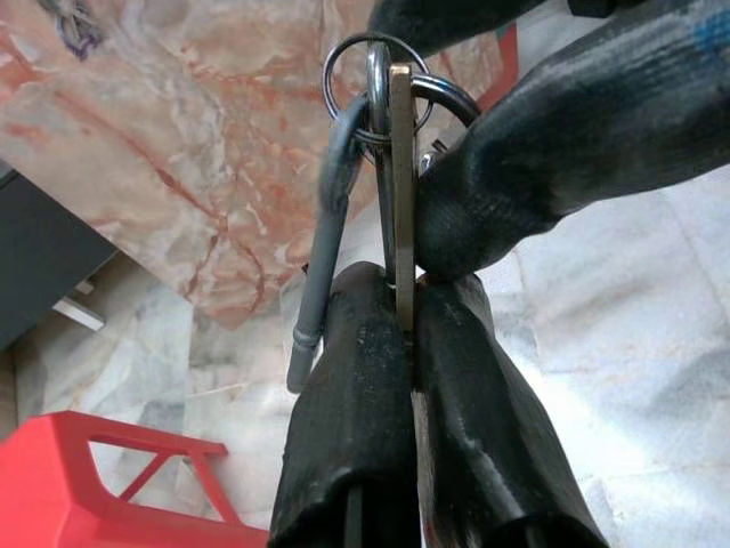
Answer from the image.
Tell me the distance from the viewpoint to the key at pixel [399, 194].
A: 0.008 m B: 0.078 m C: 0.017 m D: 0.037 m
B: 0.078 m
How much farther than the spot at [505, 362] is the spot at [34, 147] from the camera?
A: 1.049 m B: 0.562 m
B: 0.562 m
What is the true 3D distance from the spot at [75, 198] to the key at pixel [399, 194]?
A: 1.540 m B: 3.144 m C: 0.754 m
C: 0.754 m
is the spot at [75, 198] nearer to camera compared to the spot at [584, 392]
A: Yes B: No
A: Yes
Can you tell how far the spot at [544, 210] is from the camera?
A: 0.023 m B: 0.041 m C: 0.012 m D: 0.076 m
D: 0.076 m
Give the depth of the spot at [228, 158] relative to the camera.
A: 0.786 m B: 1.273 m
A: 0.786 m
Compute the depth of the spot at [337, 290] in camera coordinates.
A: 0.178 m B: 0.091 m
B: 0.091 m
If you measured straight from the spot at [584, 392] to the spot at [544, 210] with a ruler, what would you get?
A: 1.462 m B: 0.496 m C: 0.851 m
C: 0.851 m
